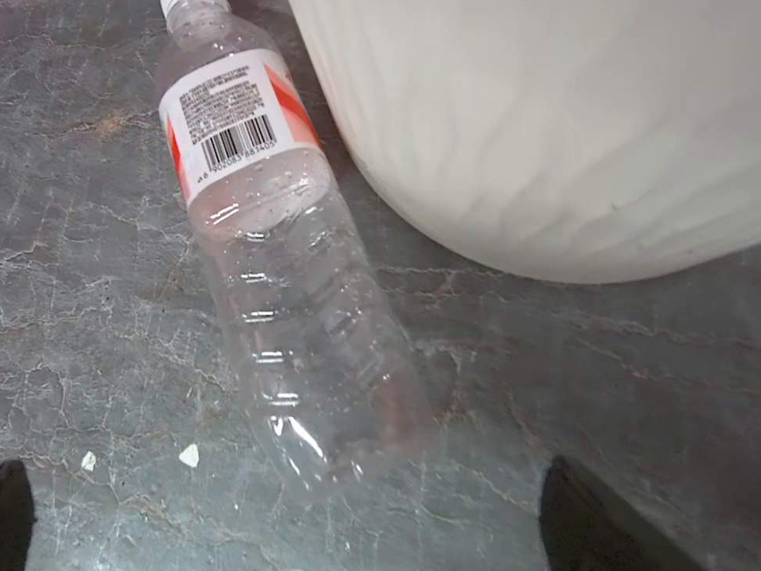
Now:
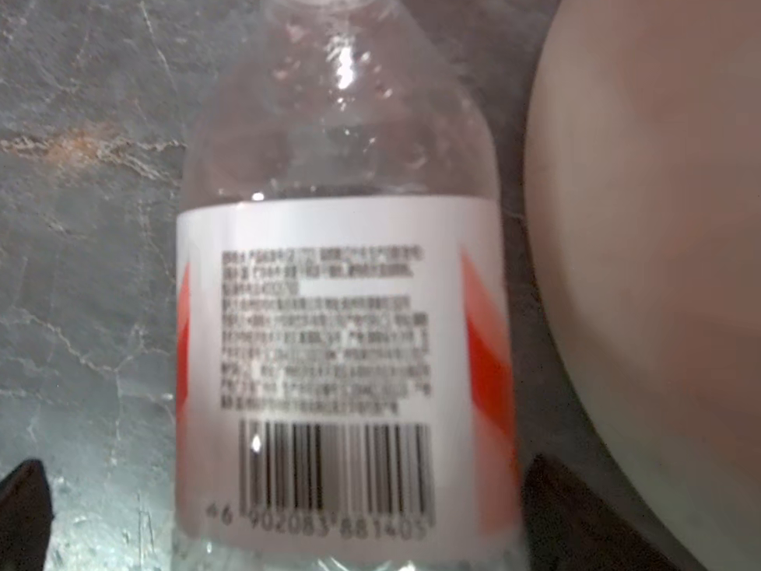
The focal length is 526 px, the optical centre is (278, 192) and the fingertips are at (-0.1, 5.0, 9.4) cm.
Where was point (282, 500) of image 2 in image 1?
[223, 157]
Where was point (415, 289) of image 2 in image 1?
[249, 78]
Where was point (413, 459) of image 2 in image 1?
[263, 125]
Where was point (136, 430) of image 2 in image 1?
[148, 244]
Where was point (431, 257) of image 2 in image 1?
[252, 67]
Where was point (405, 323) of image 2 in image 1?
[249, 88]
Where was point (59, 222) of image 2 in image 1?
[104, 158]
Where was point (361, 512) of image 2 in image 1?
[251, 147]
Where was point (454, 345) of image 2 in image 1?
[268, 90]
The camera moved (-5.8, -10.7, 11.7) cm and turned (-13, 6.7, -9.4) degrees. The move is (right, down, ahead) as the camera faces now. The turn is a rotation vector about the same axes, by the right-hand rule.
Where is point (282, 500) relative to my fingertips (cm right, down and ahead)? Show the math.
Match in image 1: (223, 157)
Lens distortion: small
With the camera's turn undone = (223, 157) rotated by (13, -6.7, 9.4) degrees = (173, 17)
Shift in y = 17 - 500 = -483 px
Pixels from centre = 17 - 192 = -175 px
Depth = (focal length · move down - pixels from centre · move ahead) / shift = (526 · (-10.7) - (-175) · 11.7) / (-483) = (-5628.2 - (-2047.5)) / (-483) = -3580.7 / (-483) = 7.4 cm
Right of the camera ≈ 0.0 cm
Down from the camera ≈ 4.1 cm
Offset = (right, down, depth) - fingertips = (0.0, 4.1, 7.4) - (-0.1, 5.0, 9.4) = (0.1, -0.9, -2.0) cm
Is that point where the fingertips would close? maybe
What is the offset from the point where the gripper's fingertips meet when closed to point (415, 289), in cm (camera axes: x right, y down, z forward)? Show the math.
Match in image 1: (249, 78)
Lens distortion: small
With the camera's turn undone = (249, 78) rotated by (13, -6.7, 9.4) degrees = (213, -67)
Shift in y = -67 - 289 = -356 px
Pixels from centre = -67 - 192 = -259 px
Depth = (focal length · move down - pixels from centre · move ahead) / shift = (526 · (-10.7) - (-259) · 11.7) / (-356) = (-5628.2 - (-3030.3)) / (-356) = -2597.9 / (-356) = 7.3 cm
Right of the camera = (x - centre x) · depth / focal length = (415 - 278) · 7.3 / 526 = 1.9 cm
Down from the camera = (y - centre y) · depth / focal length = (289 - 192) · 7.3 / 526 = 1.3 cm
Offset = (right, down, depth) - fingertips = (1.9, 1.3, 7.3) - (-0.1, 5.0, 9.4) = (2.0, -3.7, -2.1) cm
Is that point where the fingertips would close? no
